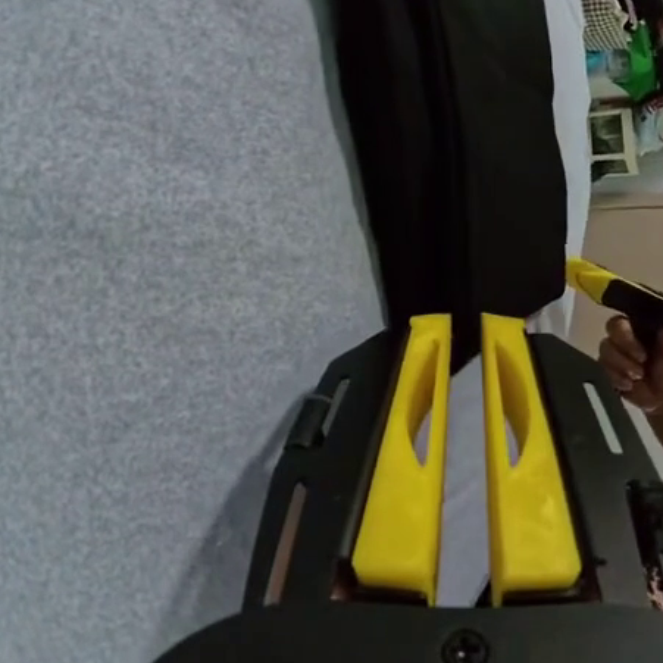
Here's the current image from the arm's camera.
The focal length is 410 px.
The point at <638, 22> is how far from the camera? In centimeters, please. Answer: Roughly 99 centimeters from the viewpoint.
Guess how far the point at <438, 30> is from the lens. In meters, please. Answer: It's about 0.15 meters away.
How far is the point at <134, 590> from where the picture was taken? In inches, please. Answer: About 4 inches from the camera.
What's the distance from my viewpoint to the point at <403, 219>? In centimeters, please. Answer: I'd say 17 centimeters.
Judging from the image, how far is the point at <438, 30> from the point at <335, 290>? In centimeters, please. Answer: Approximately 12 centimeters.
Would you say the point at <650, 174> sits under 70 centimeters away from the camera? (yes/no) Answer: no
